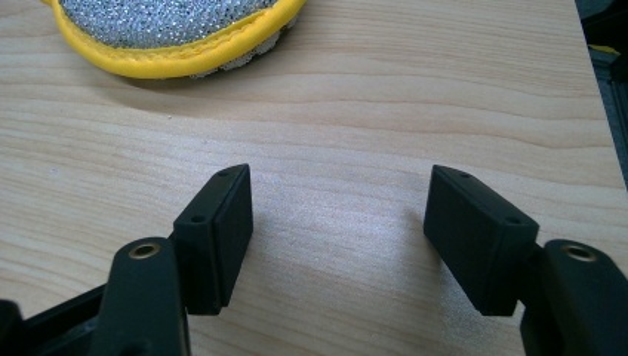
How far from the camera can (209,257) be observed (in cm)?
6.5

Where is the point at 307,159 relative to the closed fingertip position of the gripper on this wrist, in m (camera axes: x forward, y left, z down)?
(0.010, 0.011, -0.013)

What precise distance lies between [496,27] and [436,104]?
0.208 ft

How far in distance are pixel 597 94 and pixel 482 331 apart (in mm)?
118

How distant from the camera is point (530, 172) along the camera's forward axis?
120 millimetres

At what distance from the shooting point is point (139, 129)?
12.8 centimetres

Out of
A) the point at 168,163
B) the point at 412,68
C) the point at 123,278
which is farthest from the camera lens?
the point at 412,68

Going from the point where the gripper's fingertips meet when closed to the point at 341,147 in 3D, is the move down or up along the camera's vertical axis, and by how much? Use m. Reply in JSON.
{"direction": "up", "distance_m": 0.018}

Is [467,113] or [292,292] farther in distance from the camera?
[467,113]

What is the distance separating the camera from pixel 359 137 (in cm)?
12.7

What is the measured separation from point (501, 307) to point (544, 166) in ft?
0.250

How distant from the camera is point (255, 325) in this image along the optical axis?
9.6 centimetres

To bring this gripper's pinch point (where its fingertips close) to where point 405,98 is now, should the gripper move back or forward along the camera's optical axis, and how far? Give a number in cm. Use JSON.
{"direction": "forward", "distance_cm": 2.4}

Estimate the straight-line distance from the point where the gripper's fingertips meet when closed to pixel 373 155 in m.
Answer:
0.024

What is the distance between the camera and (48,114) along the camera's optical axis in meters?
0.131

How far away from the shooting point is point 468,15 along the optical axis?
0.162m

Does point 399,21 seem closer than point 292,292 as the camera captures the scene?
No

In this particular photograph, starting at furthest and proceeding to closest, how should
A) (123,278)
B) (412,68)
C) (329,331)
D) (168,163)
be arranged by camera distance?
(412,68) → (168,163) → (329,331) → (123,278)

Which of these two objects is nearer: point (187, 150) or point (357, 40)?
point (187, 150)

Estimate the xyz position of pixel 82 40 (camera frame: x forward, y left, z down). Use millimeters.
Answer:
(127, 92, -55)

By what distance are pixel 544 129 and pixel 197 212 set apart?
0.444 feet

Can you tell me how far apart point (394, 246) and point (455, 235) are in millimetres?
30

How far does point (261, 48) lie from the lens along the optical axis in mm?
138

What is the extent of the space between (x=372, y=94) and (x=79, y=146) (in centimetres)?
11.9

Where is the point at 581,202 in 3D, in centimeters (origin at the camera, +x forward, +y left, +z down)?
(11.4, -9.6, 0.9)

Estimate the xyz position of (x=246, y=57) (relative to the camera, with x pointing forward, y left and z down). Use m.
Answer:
(0.135, 0.028, -0.051)

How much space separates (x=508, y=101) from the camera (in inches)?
5.35
